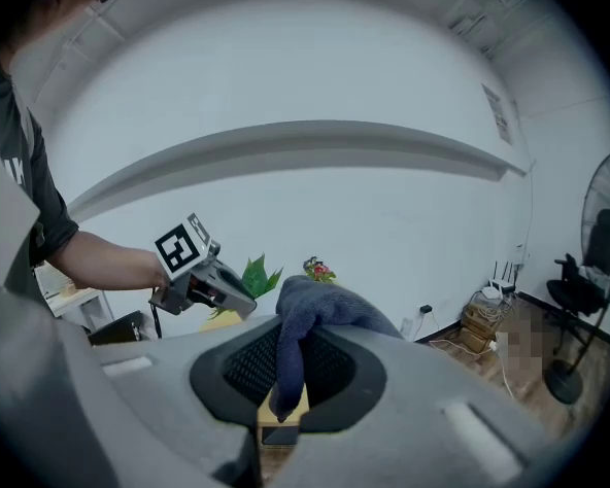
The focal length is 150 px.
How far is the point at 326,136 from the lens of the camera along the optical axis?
0.679 meters

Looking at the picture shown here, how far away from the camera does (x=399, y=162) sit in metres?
0.745

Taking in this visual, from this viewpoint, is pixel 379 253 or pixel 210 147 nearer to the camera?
pixel 210 147

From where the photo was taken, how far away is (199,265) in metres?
0.209

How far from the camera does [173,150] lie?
0.523 m

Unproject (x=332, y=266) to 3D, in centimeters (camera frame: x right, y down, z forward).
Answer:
(14.2, 11.5, 80.1)

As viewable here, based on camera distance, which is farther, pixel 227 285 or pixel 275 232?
pixel 275 232

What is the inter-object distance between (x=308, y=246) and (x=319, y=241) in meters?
0.062

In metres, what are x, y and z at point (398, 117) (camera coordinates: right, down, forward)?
(0.442, -0.582, 0.546)

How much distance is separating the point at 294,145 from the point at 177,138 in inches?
21.17

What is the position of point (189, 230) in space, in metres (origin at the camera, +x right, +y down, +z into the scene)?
(-0.156, -0.018, 0.179)

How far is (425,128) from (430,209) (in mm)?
469

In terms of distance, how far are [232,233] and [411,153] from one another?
1099mm

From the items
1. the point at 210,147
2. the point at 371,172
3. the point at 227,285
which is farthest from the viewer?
the point at 371,172

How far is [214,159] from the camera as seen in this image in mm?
652

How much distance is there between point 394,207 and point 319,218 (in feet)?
1.390

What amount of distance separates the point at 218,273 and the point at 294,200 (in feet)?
1.822

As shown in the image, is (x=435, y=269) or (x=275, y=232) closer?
(x=275, y=232)

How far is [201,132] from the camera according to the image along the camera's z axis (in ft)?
1.562

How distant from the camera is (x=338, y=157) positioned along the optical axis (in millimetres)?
713

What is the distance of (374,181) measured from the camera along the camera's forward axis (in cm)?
75.0

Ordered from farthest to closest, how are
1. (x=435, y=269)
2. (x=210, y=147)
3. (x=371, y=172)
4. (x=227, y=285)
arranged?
(x=435, y=269) → (x=371, y=172) → (x=210, y=147) → (x=227, y=285)

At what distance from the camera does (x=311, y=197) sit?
2.405ft
